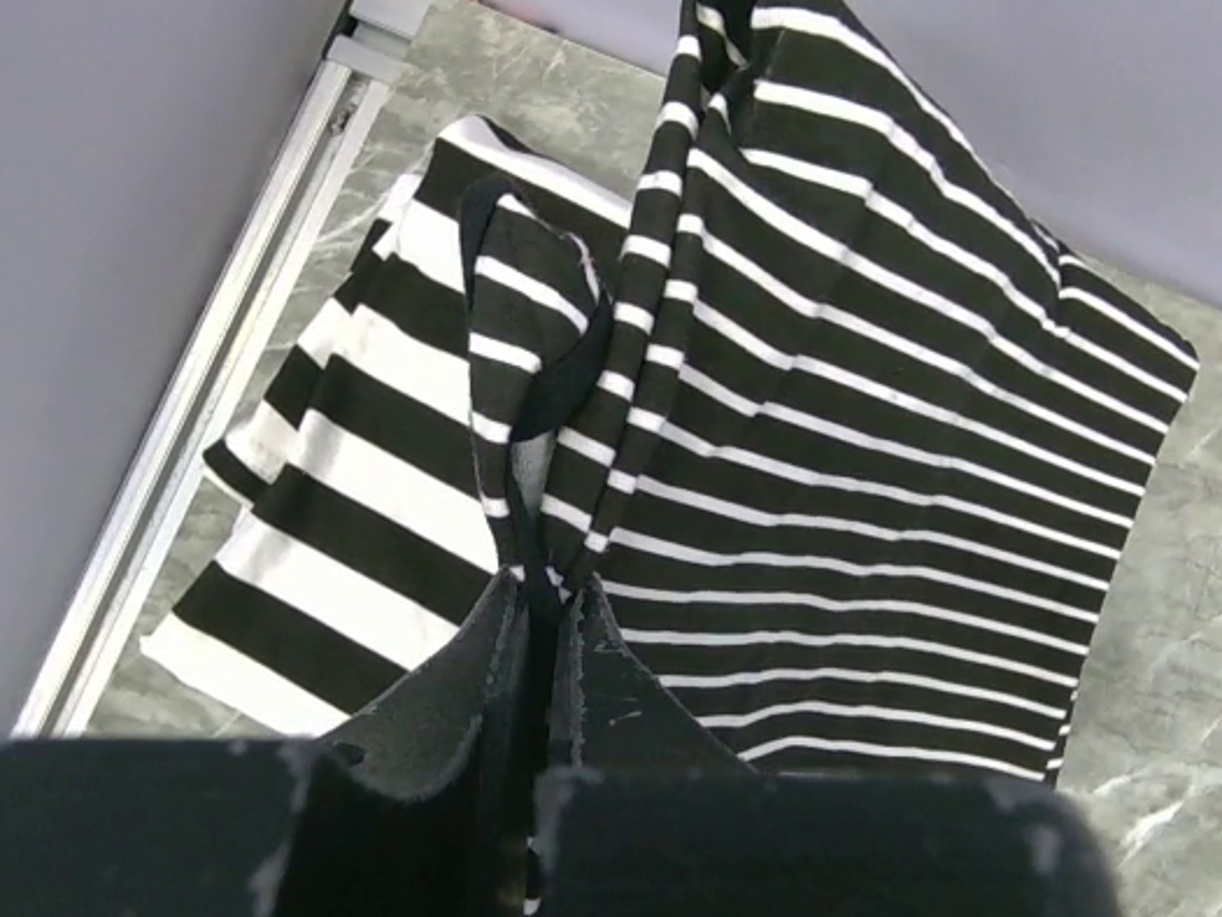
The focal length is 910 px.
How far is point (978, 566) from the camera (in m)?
0.241
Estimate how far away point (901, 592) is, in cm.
23.2
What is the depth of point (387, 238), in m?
0.291
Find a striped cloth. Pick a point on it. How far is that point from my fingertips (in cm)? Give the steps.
Where the fingertips would meet: at (556, 591), depth ~ 14.9 cm
Striped cloth: at (846, 478), depth ~ 20.6 cm
Forward = object depth - fingertip depth = 20.6 - 14.9 = 5.7 cm
Right of the fingertips ~ 6.3 cm
Down from the fingertips ~ -1.9 cm
Straight-line distance = sqrt(forward**2 + right**2 + down**2) = sqrt(5.7**2 + 6.3**2 + (-1.9)**2) = 8.7 cm
